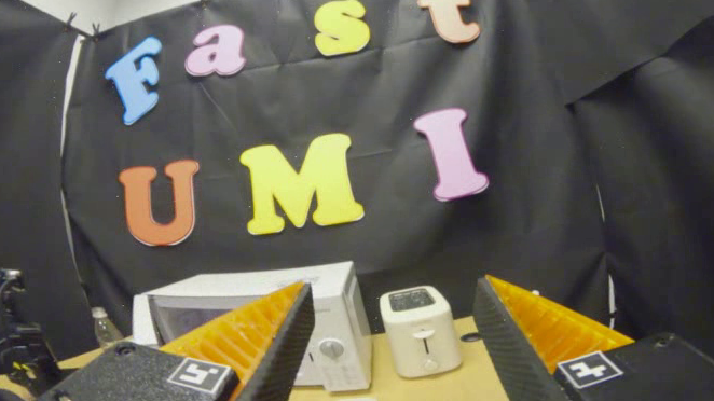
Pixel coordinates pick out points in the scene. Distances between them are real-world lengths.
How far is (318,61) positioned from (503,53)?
2.085 ft

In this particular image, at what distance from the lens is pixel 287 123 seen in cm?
105.6

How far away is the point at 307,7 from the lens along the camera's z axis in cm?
107.7

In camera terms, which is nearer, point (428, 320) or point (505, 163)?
point (428, 320)

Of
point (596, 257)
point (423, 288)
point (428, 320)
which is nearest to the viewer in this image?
point (428, 320)

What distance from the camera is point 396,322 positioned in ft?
1.92

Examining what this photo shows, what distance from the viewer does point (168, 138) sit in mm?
1028

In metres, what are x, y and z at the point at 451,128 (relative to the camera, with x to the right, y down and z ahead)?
(0.285, -0.241, 0.989)

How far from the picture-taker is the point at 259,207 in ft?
3.38

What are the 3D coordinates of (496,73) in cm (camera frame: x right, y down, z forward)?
(45.5, -45.6, 97.9)

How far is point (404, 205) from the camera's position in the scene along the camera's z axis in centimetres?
99.2

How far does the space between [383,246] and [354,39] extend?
77.8 cm

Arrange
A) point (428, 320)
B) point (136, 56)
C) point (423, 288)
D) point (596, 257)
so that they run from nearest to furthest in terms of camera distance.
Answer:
point (428, 320) < point (423, 288) < point (596, 257) < point (136, 56)

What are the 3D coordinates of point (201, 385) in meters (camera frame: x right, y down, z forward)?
(-0.041, 0.057, 0.071)

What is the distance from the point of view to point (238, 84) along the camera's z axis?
106.5cm

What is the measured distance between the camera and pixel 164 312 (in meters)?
0.57

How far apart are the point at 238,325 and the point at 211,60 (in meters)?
1.23

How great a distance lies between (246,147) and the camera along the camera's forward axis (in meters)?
1.05

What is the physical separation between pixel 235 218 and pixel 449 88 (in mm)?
815

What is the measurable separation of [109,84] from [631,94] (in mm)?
1683

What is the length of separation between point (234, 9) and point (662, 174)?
154.2 cm

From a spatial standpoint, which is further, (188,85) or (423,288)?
(188,85)

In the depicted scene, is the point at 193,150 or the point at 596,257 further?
the point at 193,150
